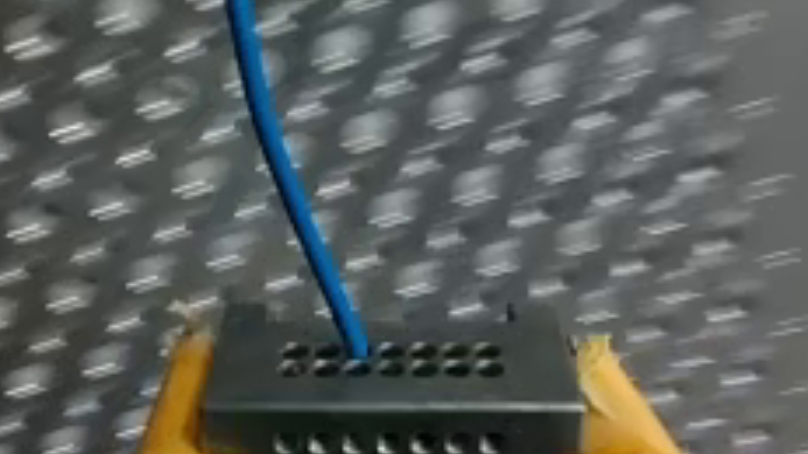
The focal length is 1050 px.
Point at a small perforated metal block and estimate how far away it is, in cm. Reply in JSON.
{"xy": [456, 406], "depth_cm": 11.2}
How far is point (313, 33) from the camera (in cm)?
22.2
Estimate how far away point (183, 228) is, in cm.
24.2
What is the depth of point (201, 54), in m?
0.223
